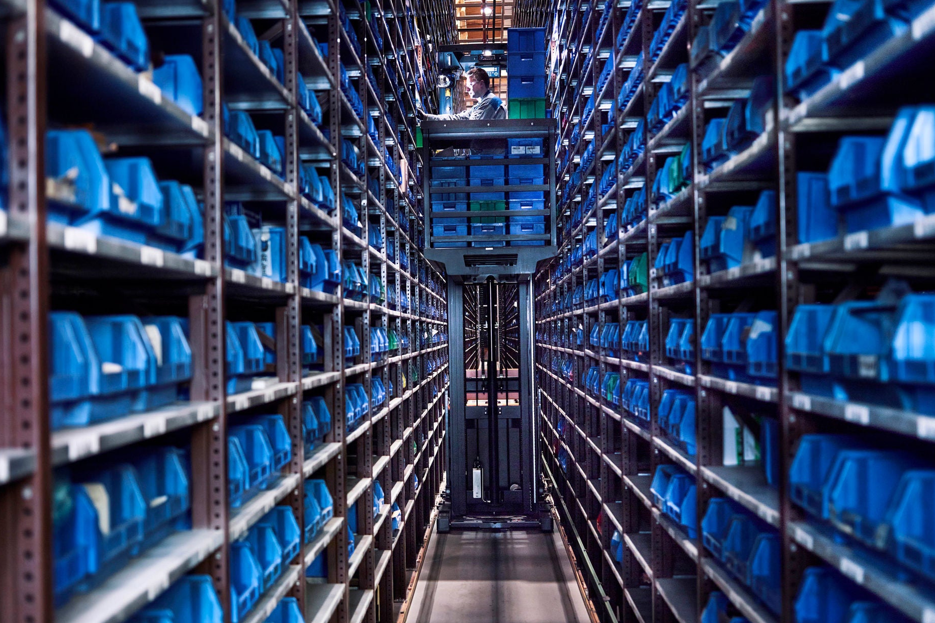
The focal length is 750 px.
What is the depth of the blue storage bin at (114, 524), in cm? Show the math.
Opposite edges: (108, 468), (129, 557)
True span ≈ 21.5 cm
Span in the image = √((129 - 108)² + (557 - 468)²) = 91 px
Distance from the camera = focal length × true span / span in the image = 750 × 21.5 / 91 = 177.2 cm
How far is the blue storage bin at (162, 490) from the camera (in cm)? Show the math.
Opposite edges: (156, 448), (167, 534)
True span ≈ 24.3 cm
Span in the image = √((167 - 156)² + (534 - 448)²) = 87 px
Distance from the camera = focal length × true span / span in the image = 750 × 24.3 / 87 = 209.5 cm
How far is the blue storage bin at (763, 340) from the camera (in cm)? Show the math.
Opposite edges: (762, 311), (762, 377)
True span ≈ 21.2 cm
Span in the image = 377 - 311 = 66 px
Distance from the camera = focal length × true span / span in the image = 750 × 21.2 / 66 = 240.9 cm
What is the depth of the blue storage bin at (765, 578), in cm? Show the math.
Opposite edges: (768, 532), (768, 607)
True span ≈ 23.6 cm
Span in the image = 607 - 532 = 75 px
Distance from the camera = focal length × true span / span in the image = 750 × 23.6 / 75 = 236.0 cm
